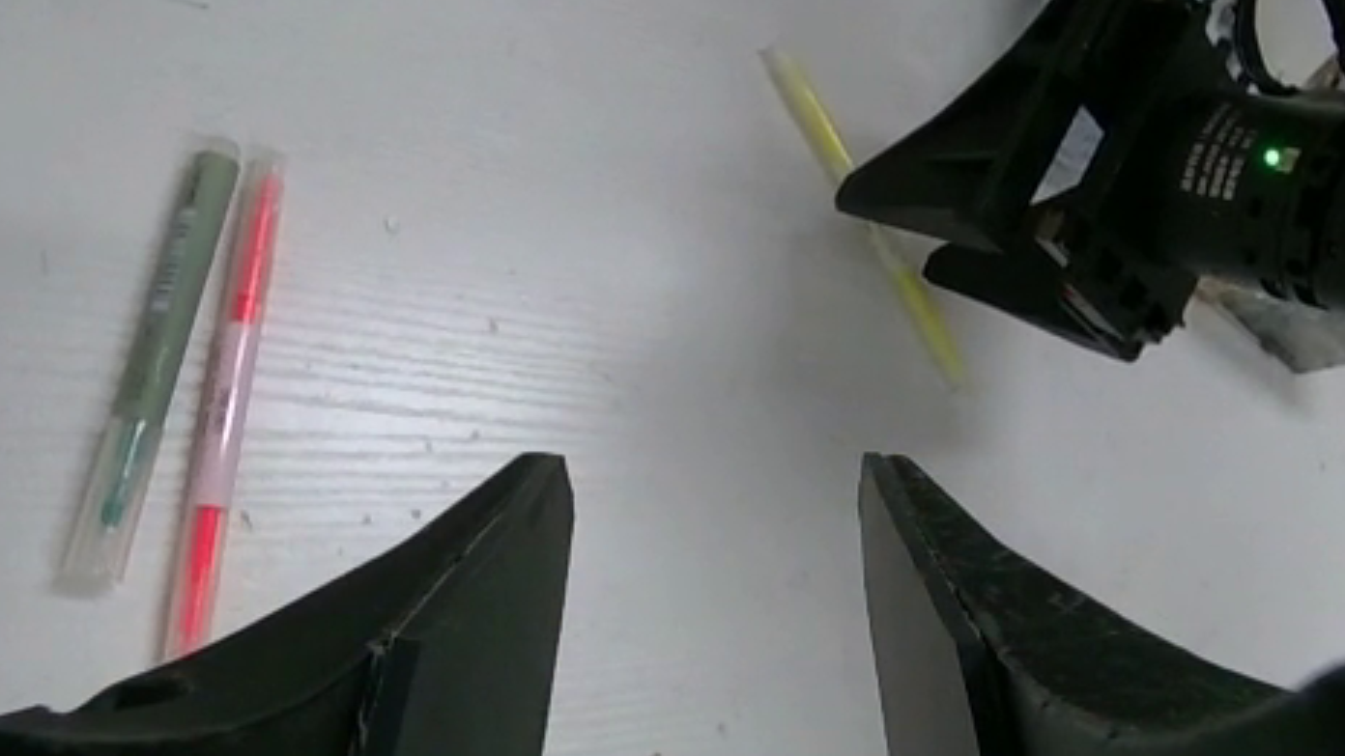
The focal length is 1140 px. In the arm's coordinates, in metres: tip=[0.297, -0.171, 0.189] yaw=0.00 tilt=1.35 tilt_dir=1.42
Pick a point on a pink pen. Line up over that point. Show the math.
Pink pen: pixel (236, 349)
Where the gripper would land: (350, 658)
Error right in the image: about -0.040 m
Error up in the image: about 0.075 m
Image right, in the arm's axes = (cos(yaw), sin(yaw)) = (cos(0.00), sin(0.00)) = (1.000, 0.000)
Image up, in the arm's axes = (-sin(yaw), cos(yaw)) = (0.000, 1.000)
Move = error right * image right + error up * image up = -0.040 * (1.000, 0.000) + 0.075 * (0.000, 1.000) = (-0.040, 0.075) m
Target = tip + move = (0.297, -0.171) + (-0.040, 0.075) = (0.257, -0.096) m
Distance to move = sqrt((-0.040)^2 + 0.075^2) = 0.085 m
Lined up before the move (within 0.02 m)? 0.085 >= 0.02, so no
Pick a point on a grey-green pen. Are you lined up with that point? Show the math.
Grey-green pen: pixel (146, 392)
Where the gripper would land: (350, 658)
Error right in the image: about -0.059 m
Error up in the image: about 0.059 m
Image right, in the arm's axes = (cos(yaw), sin(yaw)) = (cos(0.00), sin(0.00)) = (1.000, 0.000)
Image up, in the arm's axes = (-sin(yaw), cos(yaw)) = (0.000, 1.000)
Move = error right * image right + error up * image up = -0.059 * (1.000, 0.000) + 0.059 * (0.000, 1.000) = (-0.059, 0.059) m
Target = tip + move = (0.297, -0.171) + (-0.059, 0.059) = (0.238, -0.112) m
Distance to move = sqrt((-0.059)^2 + 0.059^2) = 0.083 m
Lined up (within 0.02 m)? 0.083 >= 0.02, so no
